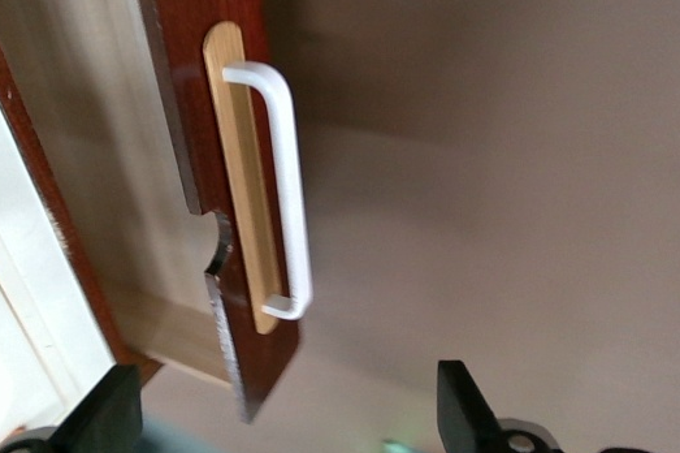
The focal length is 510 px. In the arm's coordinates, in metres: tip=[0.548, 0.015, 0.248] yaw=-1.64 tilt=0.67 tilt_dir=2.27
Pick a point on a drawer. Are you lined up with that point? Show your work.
Drawer: pixel (96, 145)
Spot straight below the gripper: (485, 73)
Offset right in the image ≈ -0.237 m
Offset up in the image ≈ -0.049 m
Image right, in the arm's axes = (cos(yaw), sin(yaw)) = (cos(-1.64), sin(-1.64)) = (-0.069, -0.998)
Image up, in the arm's axes = (-sin(yaw), cos(yaw)) = (0.998, -0.069)
Move = offset right × image right + offset up × image up = -0.237 × (-0.069, -0.998) + (-0.049) × (0.998, -0.069) = (-0.033, 0.240) m
Target = tip + move = (0.548, 0.015) + (-0.033, 0.240) = (0.515, 0.255) m
Length of the move = √((-0.033)² + 0.240²) = 0.242 m
Lined up (within 0.02 m)? 0.242 ≥ 0.02, so no
